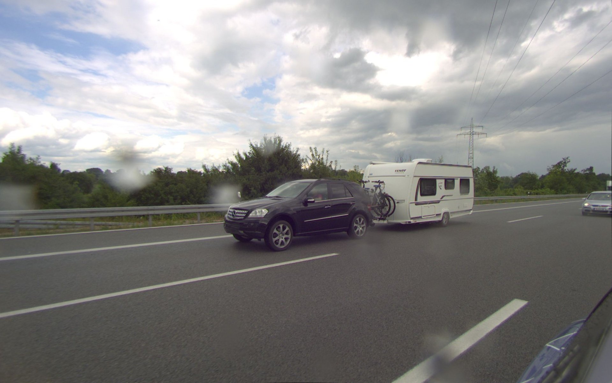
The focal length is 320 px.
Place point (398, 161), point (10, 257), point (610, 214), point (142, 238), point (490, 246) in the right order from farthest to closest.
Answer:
point (610, 214) > point (398, 161) > point (142, 238) > point (490, 246) > point (10, 257)

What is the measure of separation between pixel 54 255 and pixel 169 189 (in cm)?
1281

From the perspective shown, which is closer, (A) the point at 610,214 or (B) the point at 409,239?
(B) the point at 409,239

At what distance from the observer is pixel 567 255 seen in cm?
702

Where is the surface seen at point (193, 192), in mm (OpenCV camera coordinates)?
(-6725, 307, 19635)

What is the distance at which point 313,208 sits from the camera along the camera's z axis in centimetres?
823

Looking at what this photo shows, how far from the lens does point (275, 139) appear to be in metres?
23.9

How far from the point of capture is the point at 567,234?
34.1 ft

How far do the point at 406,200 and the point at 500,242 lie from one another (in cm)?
316

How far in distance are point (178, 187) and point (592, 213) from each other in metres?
25.9

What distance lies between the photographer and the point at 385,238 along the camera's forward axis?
9226 millimetres

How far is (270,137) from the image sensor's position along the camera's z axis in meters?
23.9

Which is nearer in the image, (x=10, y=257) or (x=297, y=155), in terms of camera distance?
(x=10, y=257)

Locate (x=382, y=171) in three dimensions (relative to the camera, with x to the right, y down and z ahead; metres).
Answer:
(3.16, -0.61, 12.50)

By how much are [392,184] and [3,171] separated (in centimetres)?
1775

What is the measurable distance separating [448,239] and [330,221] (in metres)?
3.63

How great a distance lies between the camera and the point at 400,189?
37.6 ft

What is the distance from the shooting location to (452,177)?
13.1 metres

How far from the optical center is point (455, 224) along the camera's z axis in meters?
13.2

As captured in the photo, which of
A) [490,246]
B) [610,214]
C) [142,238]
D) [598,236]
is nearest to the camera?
[490,246]

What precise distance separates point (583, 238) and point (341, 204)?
7471 mm

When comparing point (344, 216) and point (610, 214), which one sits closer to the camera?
point (344, 216)

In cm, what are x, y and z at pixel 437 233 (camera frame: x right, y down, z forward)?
(447, 144, 1040)
